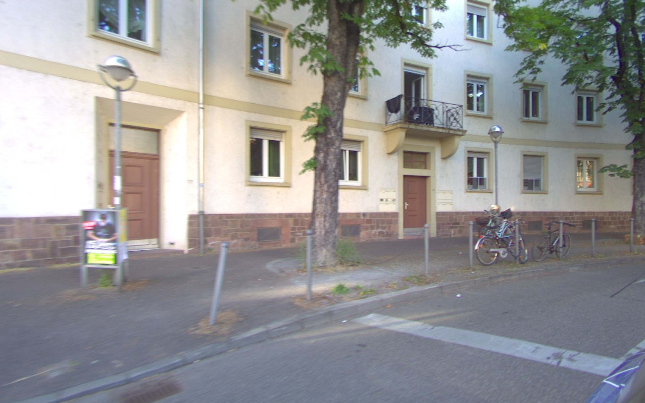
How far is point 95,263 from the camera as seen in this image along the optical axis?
582 centimetres

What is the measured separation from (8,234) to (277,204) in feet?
19.9

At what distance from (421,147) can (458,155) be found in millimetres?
1838

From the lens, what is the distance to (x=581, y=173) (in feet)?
56.4

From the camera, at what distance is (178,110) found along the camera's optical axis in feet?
30.2

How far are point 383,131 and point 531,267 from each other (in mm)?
6660

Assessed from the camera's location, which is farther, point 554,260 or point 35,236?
point 554,260

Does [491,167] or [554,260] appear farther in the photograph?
[491,167]

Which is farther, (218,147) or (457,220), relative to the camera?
(457,220)

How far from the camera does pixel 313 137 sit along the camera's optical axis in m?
7.78

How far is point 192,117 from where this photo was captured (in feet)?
30.7

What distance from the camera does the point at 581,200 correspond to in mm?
16464

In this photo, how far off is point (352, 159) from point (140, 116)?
7.02 metres

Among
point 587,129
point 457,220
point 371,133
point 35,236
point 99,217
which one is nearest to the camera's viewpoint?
point 99,217

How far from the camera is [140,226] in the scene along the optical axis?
9255 mm

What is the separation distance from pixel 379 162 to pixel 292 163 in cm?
345

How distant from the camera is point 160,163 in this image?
9.50 metres

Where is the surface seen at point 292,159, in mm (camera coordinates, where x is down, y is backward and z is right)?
(-1247, -11129, -925)

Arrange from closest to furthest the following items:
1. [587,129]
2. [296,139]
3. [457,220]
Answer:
[296,139]
[457,220]
[587,129]

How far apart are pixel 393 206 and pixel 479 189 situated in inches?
166

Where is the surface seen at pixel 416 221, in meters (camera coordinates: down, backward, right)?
(0.74, -14.03, 3.62)

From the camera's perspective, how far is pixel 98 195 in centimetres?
807

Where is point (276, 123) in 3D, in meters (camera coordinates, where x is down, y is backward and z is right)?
(-2.23, -10.80, -1.38)
